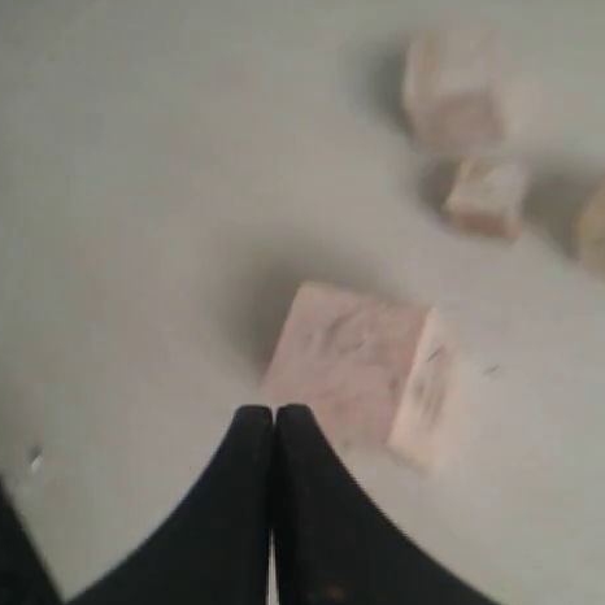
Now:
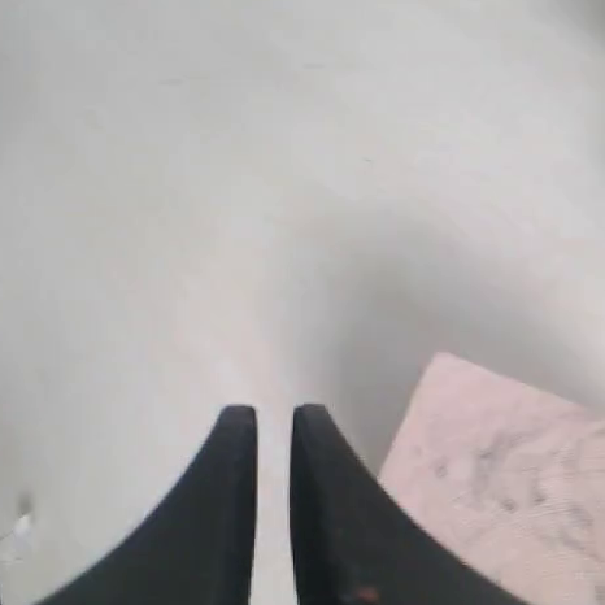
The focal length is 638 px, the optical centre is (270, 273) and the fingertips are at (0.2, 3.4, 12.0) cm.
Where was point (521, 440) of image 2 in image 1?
[348, 318]
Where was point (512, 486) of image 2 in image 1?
[344, 341]
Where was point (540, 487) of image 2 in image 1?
[358, 339]
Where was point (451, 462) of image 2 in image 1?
[313, 336]
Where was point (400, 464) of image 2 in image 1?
[287, 342]
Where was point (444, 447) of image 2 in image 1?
[309, 329]
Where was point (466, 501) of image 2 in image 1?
[322, 354]
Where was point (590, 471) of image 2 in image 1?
[382, 327]
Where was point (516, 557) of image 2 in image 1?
[348, 375]
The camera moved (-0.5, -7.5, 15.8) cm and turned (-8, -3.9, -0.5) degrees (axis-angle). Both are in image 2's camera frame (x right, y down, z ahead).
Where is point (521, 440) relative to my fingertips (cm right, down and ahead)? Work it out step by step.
Match in image 1: (348, 318)
Lens distortion: small
Without the rotation = (348, 318) rotated by (8, 3.9, 0.5) degrees = (393, 230)
Disparity in y = 230 − 440 = -210 px
Pixels from centre = 230 − 273 = -43 px
Depth = (focal length × move down − pixels from centre × move ahead) / disparity = (638 × (-7.5) − (-43) × 15.8) / (-210) = (-4785 − (-679.4)) / (-210) = -4105.6 / (-210) = 19.6 cm
Right of the camera = (x − centre x) × depth / focal length = (521 − 270) × 19.6 / 638 = 7.7 cm
Down from the camera = (y − centre y) × depth / focal length = (440 − 273) × 19.6 / 638 = 5.1 cm
Offset = (right, down, depth) − fingertips = (7.7, 5.1, 19.6) − (0.2, 3.4, 12.0) = (7.5, 1.7, 7.6) cm
Between the fingers? no
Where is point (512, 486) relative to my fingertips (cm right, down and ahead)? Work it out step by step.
Match in image 1: (344, 341)
Lens distortion: small
Without the rotation = (344, 341) rotated by (8, 3.9, 0.5) degrees = (388, 253)
Disparity in y = 253 − 486 = -233 px
Pixels from centre = 253 − 273 = -20 px
Depth = (focal length × move down − pixels from centre × move ahead) / disparity = (638 × (-7.5) − (-20) × 15.8) / (-233) = (-4785 − (-316)) / (-233) = -4469 / (-233) = 19.2 cm
Right of the camera ≈ 7.1 cm
Down from the camera ≈ 6.3 cm
Offset = (right, down, depth) − fingertips = (7.1, 6.3, 19.2) − (0.2, 3.4, 12.0) = (6.9, 2.9, 7.2) cm
Between the fingers? no
